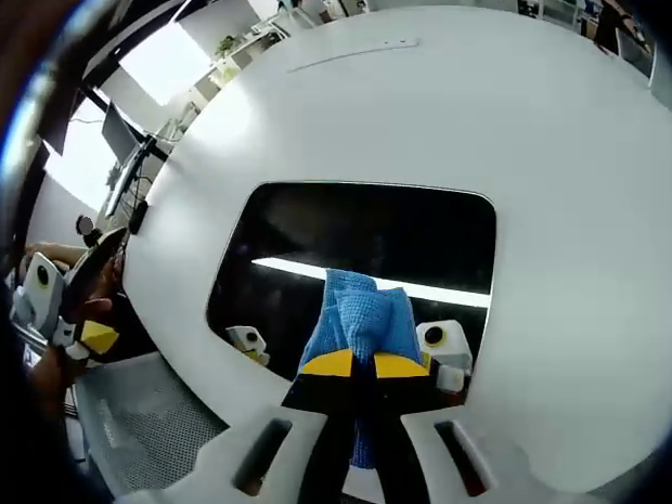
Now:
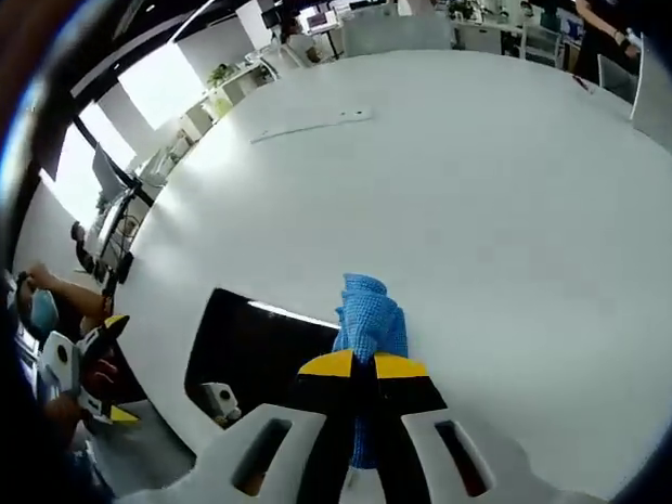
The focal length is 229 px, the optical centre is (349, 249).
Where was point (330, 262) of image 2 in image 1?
[407, 141]
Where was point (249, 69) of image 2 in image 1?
[258, 38]
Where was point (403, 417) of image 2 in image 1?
on the gripper
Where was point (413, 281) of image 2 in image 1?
[503, 156]
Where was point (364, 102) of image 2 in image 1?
[403, 35]
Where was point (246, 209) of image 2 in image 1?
[289, 117]
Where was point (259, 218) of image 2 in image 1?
[307, 119]
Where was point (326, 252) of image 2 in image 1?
[400, 132]
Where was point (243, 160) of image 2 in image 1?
[276, 86]
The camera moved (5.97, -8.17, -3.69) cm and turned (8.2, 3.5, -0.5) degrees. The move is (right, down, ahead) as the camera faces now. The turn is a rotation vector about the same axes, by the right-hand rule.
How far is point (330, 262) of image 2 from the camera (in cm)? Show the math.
Match in image 1: (407, 141)
Lens distortion: too large to triangulate
Estimated depth ≈ 23.2 cm
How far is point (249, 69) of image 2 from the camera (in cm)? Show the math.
Match in image 1: (258, 38)
Lens distortion: too large to triangulate
Estimated depth ≈ 276.9 cm
